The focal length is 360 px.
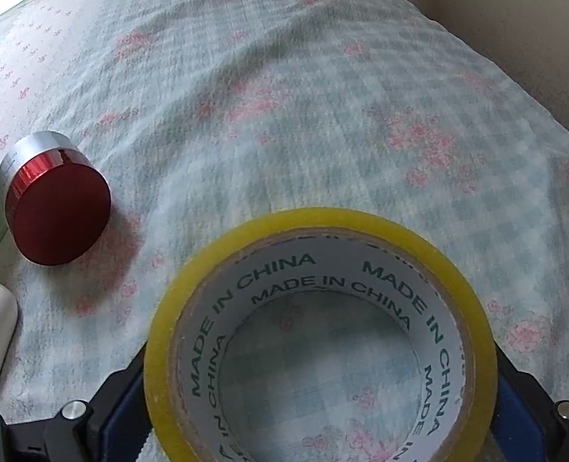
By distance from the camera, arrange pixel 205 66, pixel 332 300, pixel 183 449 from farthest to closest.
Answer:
pixel 205 66, pixel 332 300, pixel 183 449

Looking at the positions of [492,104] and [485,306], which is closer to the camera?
[485,306]

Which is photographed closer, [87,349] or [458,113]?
[87,349]

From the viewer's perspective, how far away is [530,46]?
0.304 meters

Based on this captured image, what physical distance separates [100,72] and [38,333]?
0.197 m

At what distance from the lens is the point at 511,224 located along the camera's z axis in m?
0.140

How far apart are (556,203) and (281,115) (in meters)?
0.153

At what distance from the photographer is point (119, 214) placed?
15.9cm

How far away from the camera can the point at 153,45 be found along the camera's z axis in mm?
242

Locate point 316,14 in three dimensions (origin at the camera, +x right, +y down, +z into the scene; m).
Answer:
(0.022, -0.176, 0.247)

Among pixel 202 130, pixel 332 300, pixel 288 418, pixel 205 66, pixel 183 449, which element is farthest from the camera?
pixel 205 66

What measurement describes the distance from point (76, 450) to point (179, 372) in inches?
1.42

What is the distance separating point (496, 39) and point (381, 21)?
0.233 m

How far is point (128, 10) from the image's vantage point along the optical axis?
0.965ft

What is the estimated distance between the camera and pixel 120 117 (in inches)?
7.67

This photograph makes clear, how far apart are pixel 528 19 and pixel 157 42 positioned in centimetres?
40.4

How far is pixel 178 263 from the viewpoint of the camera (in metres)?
0.141

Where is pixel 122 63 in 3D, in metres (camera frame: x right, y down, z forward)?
(-0.128, -0.129, 0.231)

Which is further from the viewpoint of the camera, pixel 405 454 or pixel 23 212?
pixel 23 212

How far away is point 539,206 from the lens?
142mm

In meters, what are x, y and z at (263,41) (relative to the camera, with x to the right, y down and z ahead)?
(-0.017, -0.131, 0.220)

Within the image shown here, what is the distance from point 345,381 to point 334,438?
0.021m

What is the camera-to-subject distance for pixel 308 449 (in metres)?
0.102
